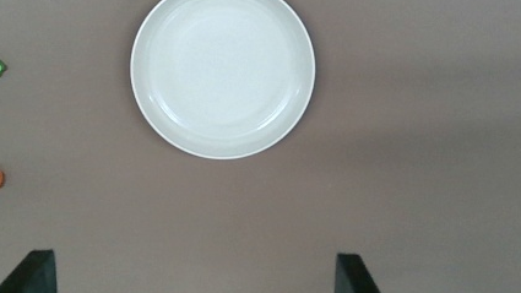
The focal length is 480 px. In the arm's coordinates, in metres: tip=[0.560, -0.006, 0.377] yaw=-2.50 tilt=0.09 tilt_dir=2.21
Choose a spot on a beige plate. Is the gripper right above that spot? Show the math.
Beige plate: at (222, 69)
Where the gripper would land: (217, 75)
Error right in the image ≈ 0.006 m
Error up in the image ≈ 0.008 m
Image right, in the arm's axes = (cos(yaw), sin(yaw)) = (cos(-2.50), sin(-2.50)) = (-0.801, -0.598)
Image up, in the arm's axes = (-sin(yaw), cos(yaw)) = (0.598, -0.801)
Move = error right × image right + error up × image up = 0.006 × (-0.801, -0.598) + 0.008 × (0.598, -0.801) = (0.000, -0.010) m
New position = tip + move = (0.560, -0.006) + (0.000, -0.010) = (0.560, -0.016) m
Distance to move = √(0.000² + (-0.010)²) = 0.010 m
Lined up (within 0.02 m)? 0.010 < 0.02, so yes
